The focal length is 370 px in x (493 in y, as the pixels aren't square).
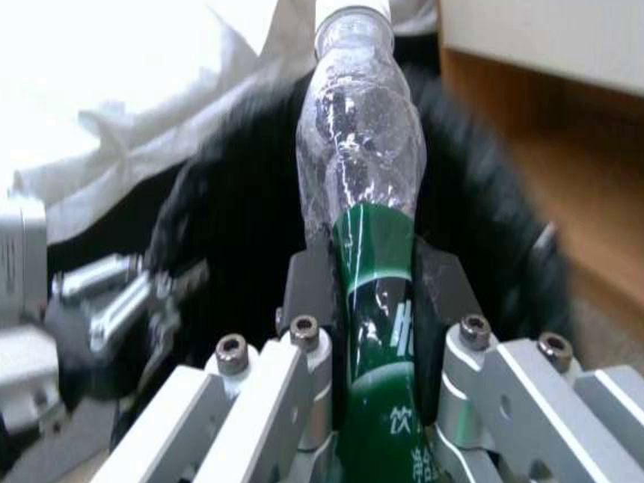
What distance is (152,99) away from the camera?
49.2 cm

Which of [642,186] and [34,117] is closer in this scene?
[34,117]

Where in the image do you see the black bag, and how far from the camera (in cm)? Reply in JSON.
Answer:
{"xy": [244, 229], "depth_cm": 28.5}

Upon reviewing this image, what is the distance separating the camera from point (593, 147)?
0.690m

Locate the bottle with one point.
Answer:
(360,207)

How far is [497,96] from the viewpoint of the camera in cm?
72.6

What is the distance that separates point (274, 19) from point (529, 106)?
0.572 m

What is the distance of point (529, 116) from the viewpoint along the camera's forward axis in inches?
30.82

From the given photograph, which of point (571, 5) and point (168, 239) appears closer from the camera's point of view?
point (168, 239)

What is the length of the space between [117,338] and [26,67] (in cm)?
35.6

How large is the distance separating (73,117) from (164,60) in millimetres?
121

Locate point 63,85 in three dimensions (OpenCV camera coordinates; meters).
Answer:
(-0.311, -0.141, 0.451)

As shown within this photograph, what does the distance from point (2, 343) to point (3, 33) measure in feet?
1.175

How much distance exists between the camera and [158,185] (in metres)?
0.598

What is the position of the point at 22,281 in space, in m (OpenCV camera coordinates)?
(-0.176, 0.018, 0.220)

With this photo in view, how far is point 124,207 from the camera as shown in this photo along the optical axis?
58.6cm

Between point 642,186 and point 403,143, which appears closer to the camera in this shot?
point 403,143

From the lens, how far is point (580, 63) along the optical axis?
39.6cm

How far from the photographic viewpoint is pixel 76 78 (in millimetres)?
454
